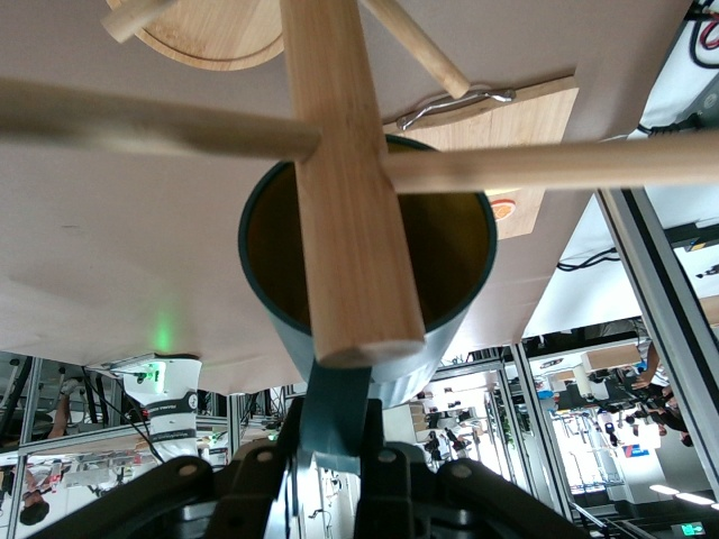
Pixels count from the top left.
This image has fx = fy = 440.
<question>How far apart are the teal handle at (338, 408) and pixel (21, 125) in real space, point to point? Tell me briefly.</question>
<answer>My estimate is 9.5 cm.</answer>
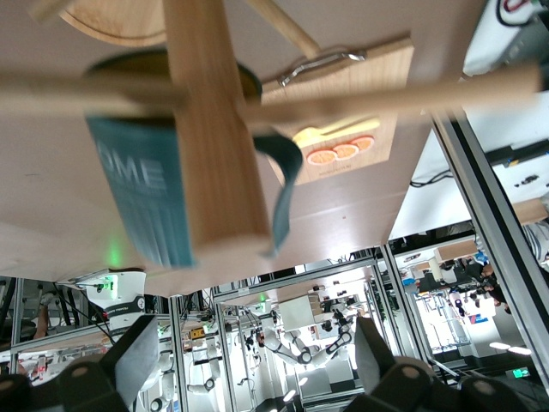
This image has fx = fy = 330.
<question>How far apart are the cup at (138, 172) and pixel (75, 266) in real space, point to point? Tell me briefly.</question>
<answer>My estimate is 103.6 cm.</answer>
